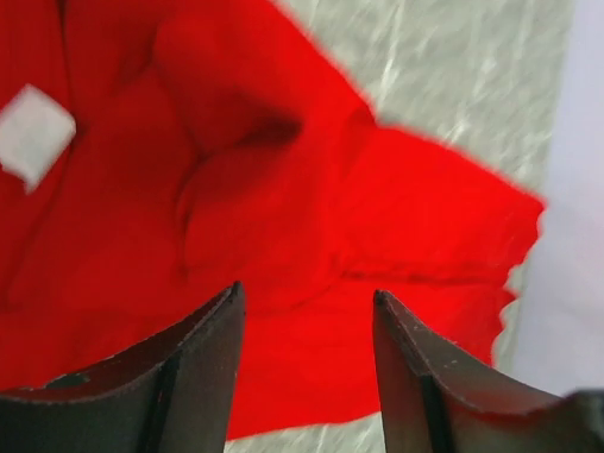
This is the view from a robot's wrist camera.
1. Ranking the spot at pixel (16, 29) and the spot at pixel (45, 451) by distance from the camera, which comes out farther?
The spot at pixel (16, 29)
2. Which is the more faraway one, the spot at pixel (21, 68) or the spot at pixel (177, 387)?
The spot at pixel (21, 68)
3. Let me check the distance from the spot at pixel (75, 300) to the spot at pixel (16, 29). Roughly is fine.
99 millimetres
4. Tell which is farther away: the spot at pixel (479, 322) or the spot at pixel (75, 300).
The spot at pixel (479, 322)
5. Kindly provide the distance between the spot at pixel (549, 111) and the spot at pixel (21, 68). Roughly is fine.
574 millimetres
